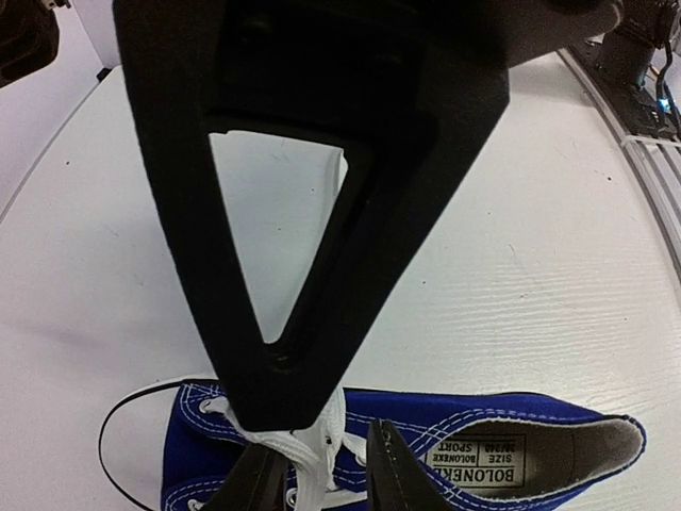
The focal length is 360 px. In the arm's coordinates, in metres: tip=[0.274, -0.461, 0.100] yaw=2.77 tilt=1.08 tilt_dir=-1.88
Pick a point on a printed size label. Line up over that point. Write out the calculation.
Printed size label: at (471, 462)
Going straight down, the gripper lands at: (332, 432)
Gap right in the picture ≈ 0.057 m
Gap up in the picture ≈ -0.011 m
Picture right, in the arm's axes = (cos(yaw), sin(yaw)) = (cos(2.77), sin(2.77)) = (-0.932, 0.363)
Picture up, in the arm's axes = (-sin(yaw), cos(yaw)) = (-0.363, -0.932)
Move = gap right × picture right + gap up × picture up = 0.057 × (-0.932, 0.363) + (-0.011) × (-0.363, -0.932) = (-0.049, 0.031) m
New position = tip + move = (0.274, -0.461) + (-0.049, 0.031) = (0.225, -0.430) m
Length of the move = √((-0.049)² + 0.031²) = 0.058 m
Lined up already (within 0.02 m)? 0.058 ≥ 0.02, so no
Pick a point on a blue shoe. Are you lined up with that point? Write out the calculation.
Blue shoe: at (502, 451)
Going straight down, the gripper lands at: (332, 432)
Gap right in the picture ≈ 0.072 m
Gap up in the picture ≈ -0.008 m
Picture right, in the arm's axes = (cos(yaw), sin(yaw)) = (cos(2.77), sin(2.77)) = (-0.932, 0.363)
Picture up, in the arm's axes = (-sin(yaw), cos(yaw)) = (-0.363, -0.932)
Move = gap right × picture right + gap up × picture up = 0.072 × (-0.932, 0.363) + (-0.008) × (-0.363, -0.932) = (-0.064, 0.034) m
New position = tip + move = (0.274, -0.461) + (-0.064, 0.034) = (0.210, -0.427) m
Length of the move = √((-0.064)² + 0.034²) = 0.072 m
Lined up (within 0.02 m)? 0.072 ≥ 0.02, so no
